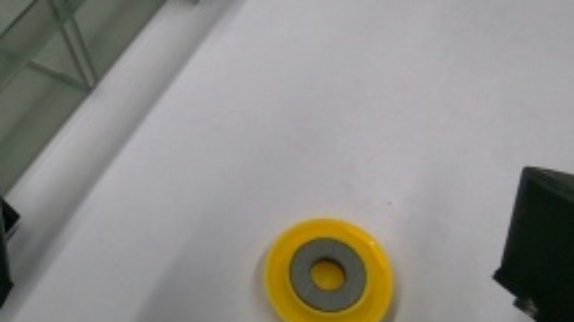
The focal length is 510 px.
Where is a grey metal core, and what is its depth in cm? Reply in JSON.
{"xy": [323, 247], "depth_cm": 12.1}
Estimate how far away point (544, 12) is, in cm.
16.3
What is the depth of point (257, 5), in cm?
17.3
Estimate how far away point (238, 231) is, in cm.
13.4
